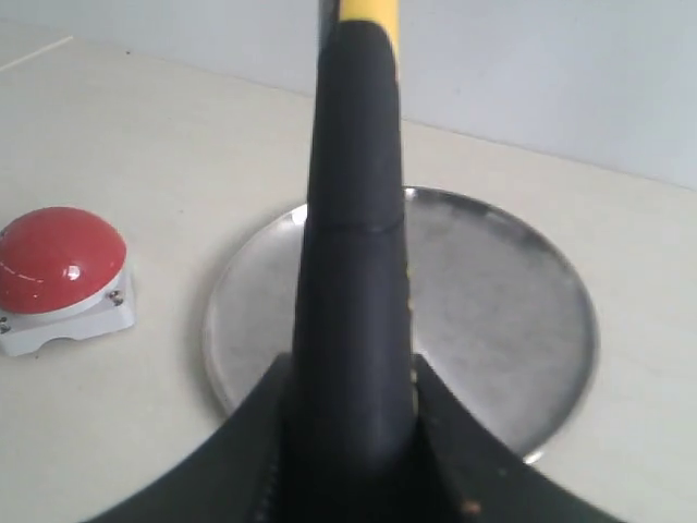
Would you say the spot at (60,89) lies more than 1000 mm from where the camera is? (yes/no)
No
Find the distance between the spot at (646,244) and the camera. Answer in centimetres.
42.2
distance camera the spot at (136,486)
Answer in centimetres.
30.0
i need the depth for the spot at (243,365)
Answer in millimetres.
346
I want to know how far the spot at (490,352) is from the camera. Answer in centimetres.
35.1
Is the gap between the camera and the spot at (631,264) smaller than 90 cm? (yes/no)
Yes
